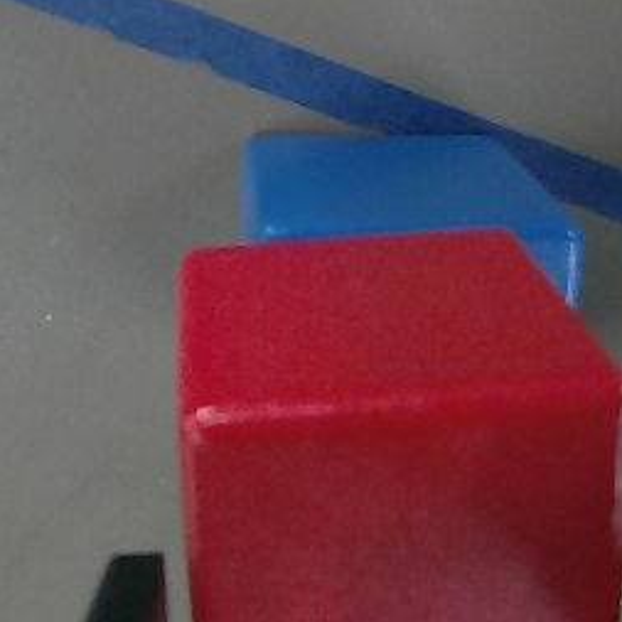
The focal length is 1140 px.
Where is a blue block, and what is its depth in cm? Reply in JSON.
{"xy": [313, 185], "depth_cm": 18.6}
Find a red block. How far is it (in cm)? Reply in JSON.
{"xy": [404, 414], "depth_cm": 12.5}
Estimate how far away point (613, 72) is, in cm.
21.4
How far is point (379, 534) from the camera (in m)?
0.127
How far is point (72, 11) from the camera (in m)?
0.200
